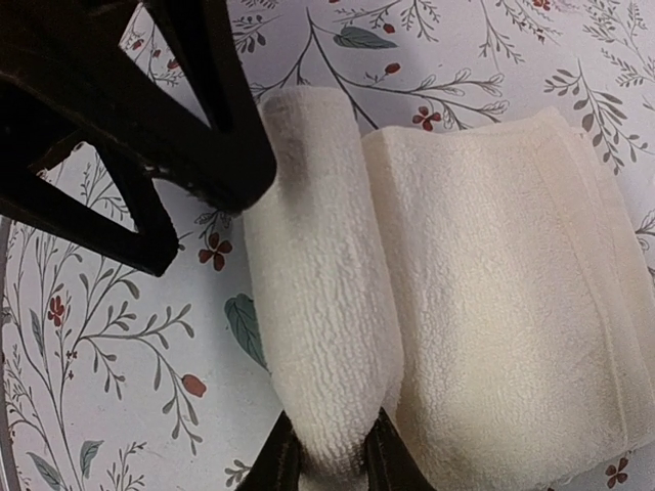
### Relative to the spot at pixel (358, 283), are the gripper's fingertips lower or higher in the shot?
Lower.

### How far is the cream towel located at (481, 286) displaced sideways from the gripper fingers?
Right 0.050 meters.

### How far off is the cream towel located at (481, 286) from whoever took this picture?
Roughly 0.108 meters.

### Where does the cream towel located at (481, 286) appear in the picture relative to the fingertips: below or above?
Above.

